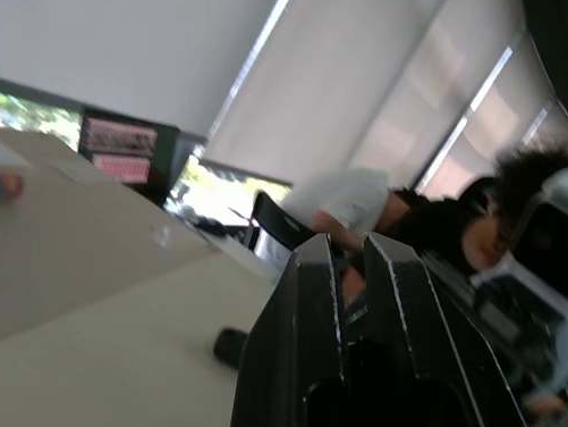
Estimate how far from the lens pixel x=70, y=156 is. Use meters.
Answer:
0.840 meters
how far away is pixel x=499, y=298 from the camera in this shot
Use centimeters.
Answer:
19.8 centimeters
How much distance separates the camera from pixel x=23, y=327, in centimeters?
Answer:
37.7 centimeters
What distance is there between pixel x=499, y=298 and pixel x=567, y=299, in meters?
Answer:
0.028 meters
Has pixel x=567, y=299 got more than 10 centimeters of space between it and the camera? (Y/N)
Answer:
Y
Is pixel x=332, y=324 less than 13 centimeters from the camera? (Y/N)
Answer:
Y
